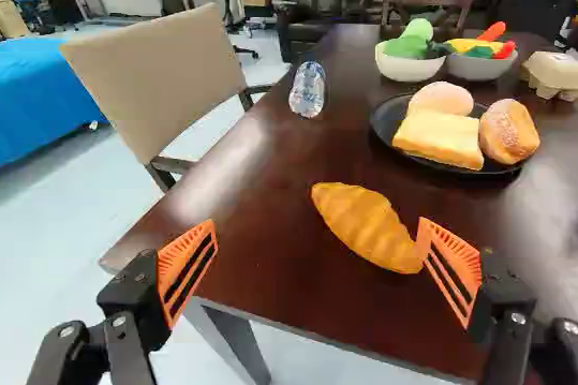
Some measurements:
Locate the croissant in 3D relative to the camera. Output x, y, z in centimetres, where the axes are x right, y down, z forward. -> 4.5, 4.9, 25.4
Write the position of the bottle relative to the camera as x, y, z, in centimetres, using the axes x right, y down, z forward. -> -1.3, -12.5, 46.8
